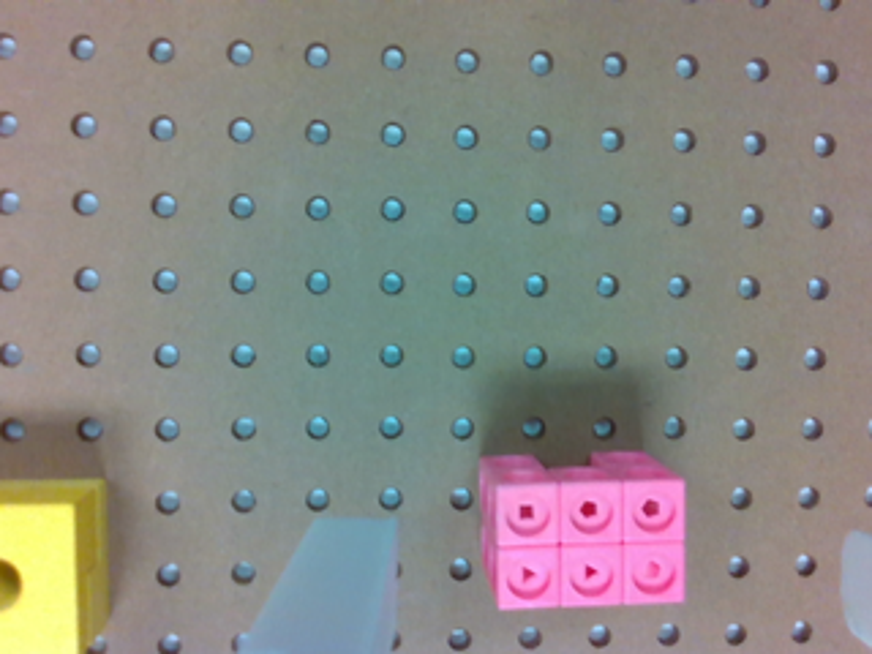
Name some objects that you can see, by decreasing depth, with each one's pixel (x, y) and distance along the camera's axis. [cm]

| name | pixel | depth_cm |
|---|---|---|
| pink toy block | [513, 461] | 28.6 |
| pink toy block | [652, 570] | 26.6 |
| pink toy block | [589, 573] | 26.2 |
| pink toy block | [655, 500] | 26.2 |
| pink toy block | [524, 579] | 26.0 |
| pink toy block | [589, 497] | 25.9 |
| pink toy block | [519, 505] | 25.8 |
| yellow block | [53, 535] | 25.5 |

